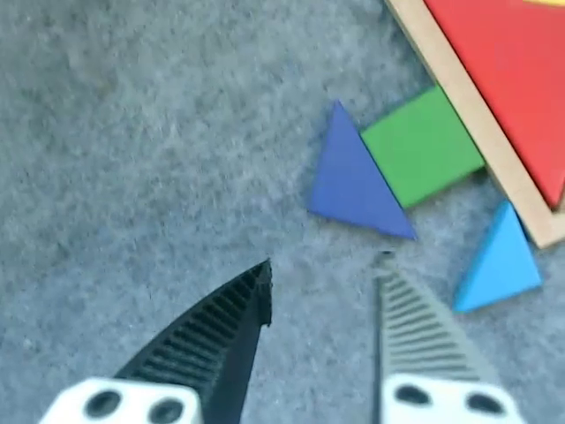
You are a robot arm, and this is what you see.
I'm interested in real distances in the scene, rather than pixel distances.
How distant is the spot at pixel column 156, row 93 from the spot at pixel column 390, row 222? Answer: ~0.125 metres
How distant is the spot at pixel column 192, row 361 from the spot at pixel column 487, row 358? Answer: ~0.141 metres
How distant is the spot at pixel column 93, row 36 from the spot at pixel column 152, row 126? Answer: ~0.053 metres
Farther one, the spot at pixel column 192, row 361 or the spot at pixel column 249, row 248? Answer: the spot at pixel column 249, row 248
